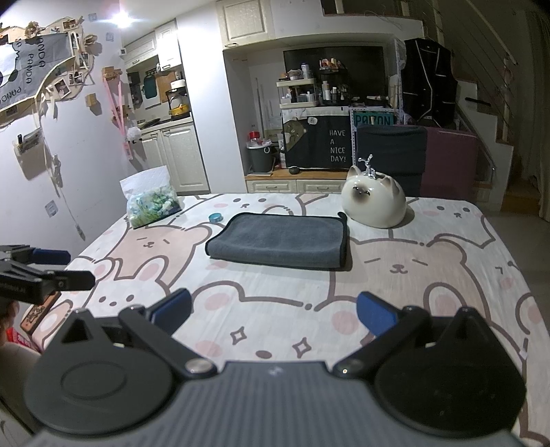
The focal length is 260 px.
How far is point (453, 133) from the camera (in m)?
1.464
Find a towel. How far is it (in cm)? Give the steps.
Pixel: (278, 241)
Edges: (206, 241), (349, 241)
Apparent span = 349 - 206 = 143 px
Real span: about 31.0 cm
Depth = focal length * real span / apparent span = 260 * 31.0 / 143 = 56.4 cm
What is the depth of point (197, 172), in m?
2.603
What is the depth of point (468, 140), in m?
1.432
